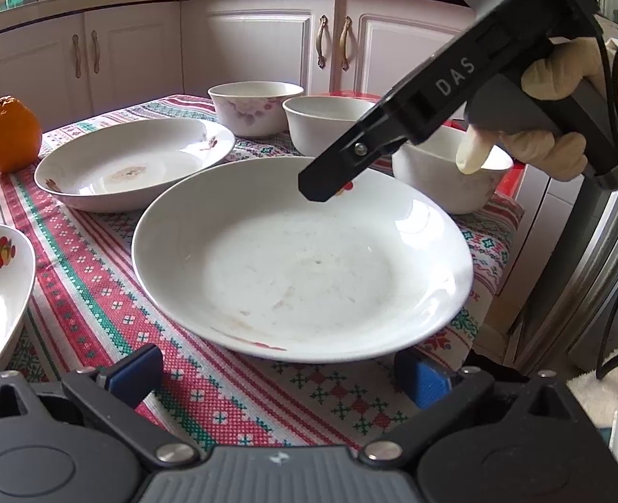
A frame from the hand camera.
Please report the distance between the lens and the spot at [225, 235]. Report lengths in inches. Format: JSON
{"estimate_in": 8.5}

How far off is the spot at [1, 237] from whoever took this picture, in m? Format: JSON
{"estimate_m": 0.161}

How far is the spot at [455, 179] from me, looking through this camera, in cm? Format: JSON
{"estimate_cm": 24.0}

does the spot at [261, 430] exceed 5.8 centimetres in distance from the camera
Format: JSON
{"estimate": true}

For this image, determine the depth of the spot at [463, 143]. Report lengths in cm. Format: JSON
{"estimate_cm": 18.0}

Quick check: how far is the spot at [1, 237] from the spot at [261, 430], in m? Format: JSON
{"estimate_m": 0.196}

